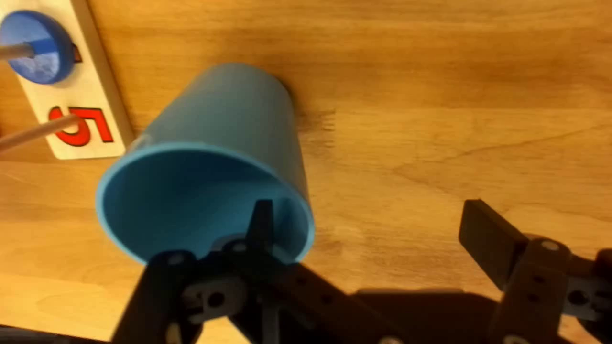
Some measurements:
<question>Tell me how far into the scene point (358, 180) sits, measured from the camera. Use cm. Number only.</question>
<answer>20.4</answer>
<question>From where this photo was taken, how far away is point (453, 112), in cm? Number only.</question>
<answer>17.7</answer>
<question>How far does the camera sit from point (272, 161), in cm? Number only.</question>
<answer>11.9</answer>
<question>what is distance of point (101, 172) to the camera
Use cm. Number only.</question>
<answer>24.0</answer>
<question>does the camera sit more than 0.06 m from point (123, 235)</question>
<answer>Yes</answer>
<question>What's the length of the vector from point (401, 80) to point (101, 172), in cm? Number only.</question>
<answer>20.3</answer>
